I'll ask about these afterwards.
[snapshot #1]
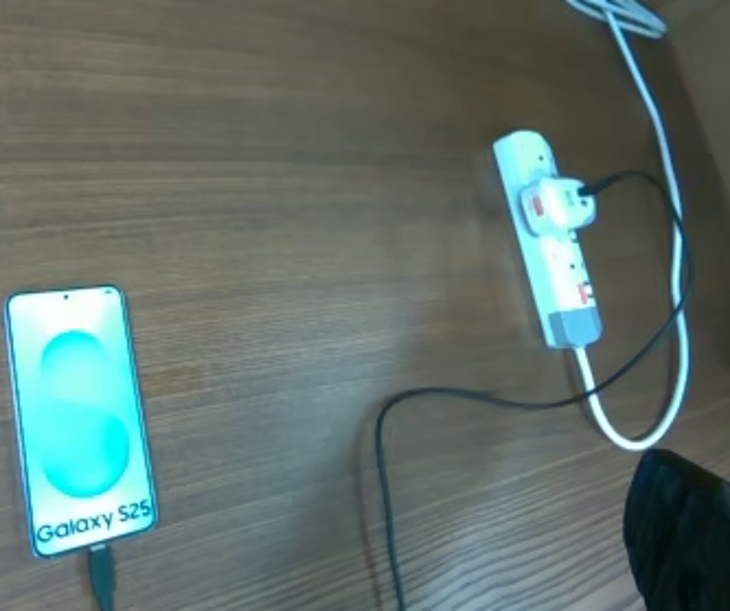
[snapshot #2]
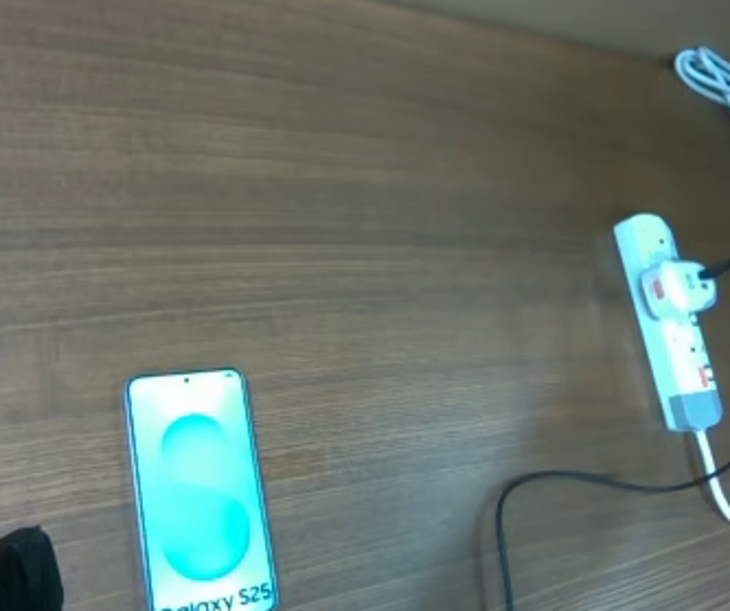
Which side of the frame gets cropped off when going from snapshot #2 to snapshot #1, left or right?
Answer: left
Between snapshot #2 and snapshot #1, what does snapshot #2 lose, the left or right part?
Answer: right
